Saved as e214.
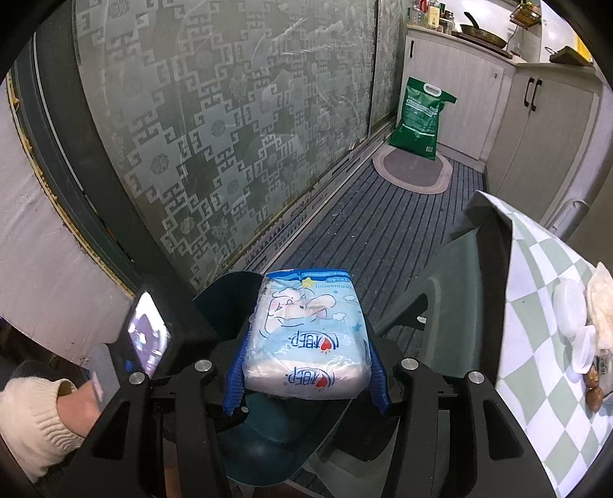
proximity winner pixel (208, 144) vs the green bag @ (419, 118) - Pixel (208, 144).
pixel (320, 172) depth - 674 millimetres.
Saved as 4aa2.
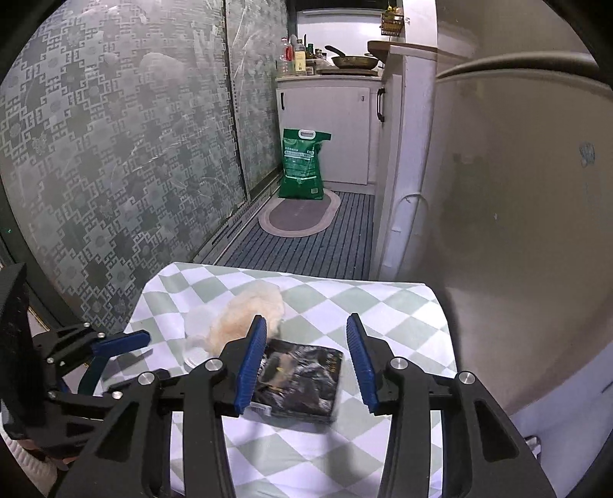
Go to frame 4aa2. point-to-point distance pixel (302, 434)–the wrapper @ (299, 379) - 41 millimetres.
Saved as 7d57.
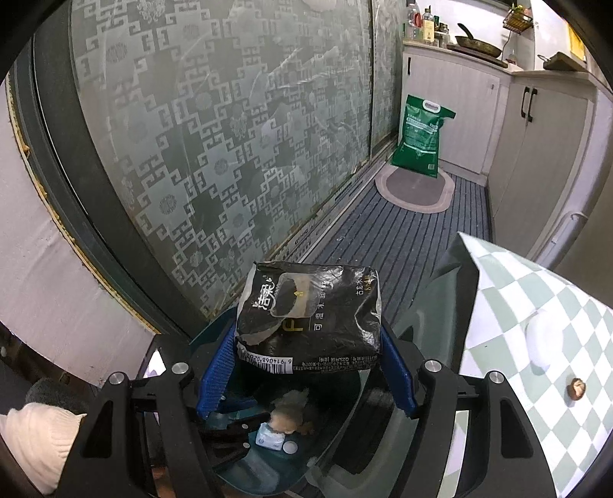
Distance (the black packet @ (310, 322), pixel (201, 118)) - 326 millimetres.
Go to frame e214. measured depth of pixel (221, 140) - 323 millimetres.
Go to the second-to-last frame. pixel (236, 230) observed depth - 1035 millimetres.
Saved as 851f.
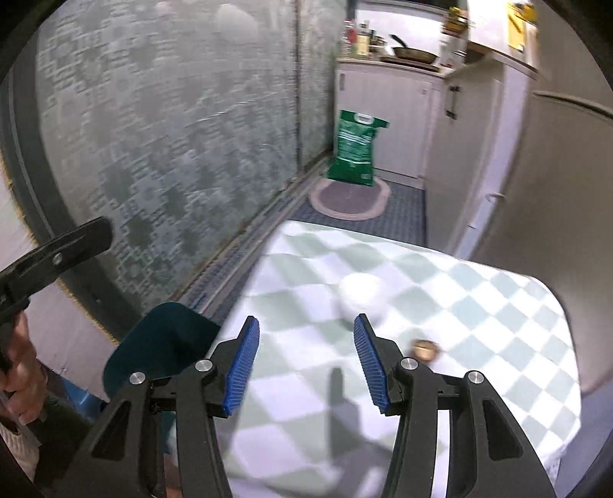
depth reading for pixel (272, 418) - 103 millimetres.
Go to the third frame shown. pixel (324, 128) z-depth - 558 millimetres.
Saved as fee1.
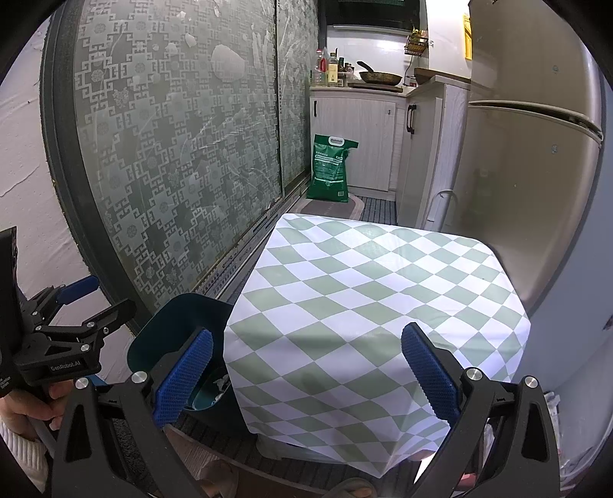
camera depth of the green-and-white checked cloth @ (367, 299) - 215 millimetres.
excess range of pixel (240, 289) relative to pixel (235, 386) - 661 millimetres.
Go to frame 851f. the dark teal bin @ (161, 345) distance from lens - 376 millimetres.
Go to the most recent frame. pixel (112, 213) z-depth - 347 millimetres.
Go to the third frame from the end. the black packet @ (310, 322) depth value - 102 millimetres.
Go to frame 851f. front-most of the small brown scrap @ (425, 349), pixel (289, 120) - The small brown scrap @ (425, 349).
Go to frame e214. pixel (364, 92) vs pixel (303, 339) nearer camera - Pixel (303, 339).
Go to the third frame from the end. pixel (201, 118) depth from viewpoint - 272 millimetres.
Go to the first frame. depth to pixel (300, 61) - 358 millimetres.
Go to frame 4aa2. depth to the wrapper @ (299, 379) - 143 millimetres.
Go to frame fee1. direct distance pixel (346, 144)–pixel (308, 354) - 1411 millimetres.
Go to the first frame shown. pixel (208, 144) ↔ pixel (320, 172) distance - 424 millimetres.
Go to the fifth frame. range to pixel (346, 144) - 1323 millimetres.
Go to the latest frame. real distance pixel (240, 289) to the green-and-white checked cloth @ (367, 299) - 712 millimetres.
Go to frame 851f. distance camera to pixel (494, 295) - 160 millimetres.
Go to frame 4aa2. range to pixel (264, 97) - 1079 millimetres.
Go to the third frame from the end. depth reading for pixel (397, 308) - 616 millimetres.
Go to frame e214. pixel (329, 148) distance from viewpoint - 656 millimetres.
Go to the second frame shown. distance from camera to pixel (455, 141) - 211 millimetres.
